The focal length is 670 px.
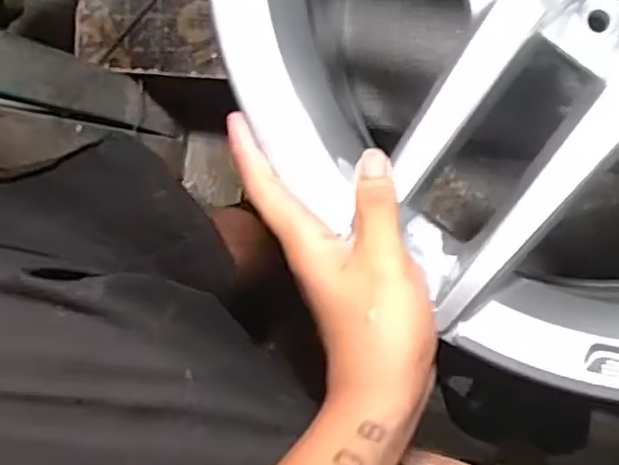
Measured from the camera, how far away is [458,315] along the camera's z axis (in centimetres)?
34.8

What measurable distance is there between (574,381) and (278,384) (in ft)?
0.671

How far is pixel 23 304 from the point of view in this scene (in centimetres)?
34.9

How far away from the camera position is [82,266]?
389mm

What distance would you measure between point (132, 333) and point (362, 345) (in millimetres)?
138

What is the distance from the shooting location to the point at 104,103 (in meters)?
0.662

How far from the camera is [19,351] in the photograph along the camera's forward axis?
342 millimetres

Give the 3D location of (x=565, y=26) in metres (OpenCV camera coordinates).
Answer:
(0.150, -0.121, 0.360)

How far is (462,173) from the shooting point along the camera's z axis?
2.571ft

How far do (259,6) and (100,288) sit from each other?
0.605ft

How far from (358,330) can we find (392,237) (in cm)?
4.7

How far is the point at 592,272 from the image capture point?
0.730m

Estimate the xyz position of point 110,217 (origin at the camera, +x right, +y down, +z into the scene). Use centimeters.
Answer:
(-12.0, -1.2, 44.8)

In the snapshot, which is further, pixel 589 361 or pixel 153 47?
pixel 153 47

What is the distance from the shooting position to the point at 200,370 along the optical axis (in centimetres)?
41.1

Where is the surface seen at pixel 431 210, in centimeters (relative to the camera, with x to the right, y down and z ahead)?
(14.9, -2.8, 77.8)

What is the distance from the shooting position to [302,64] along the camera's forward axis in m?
0.387

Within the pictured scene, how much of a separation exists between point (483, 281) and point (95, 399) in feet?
0.668

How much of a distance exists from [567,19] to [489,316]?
17.7cm
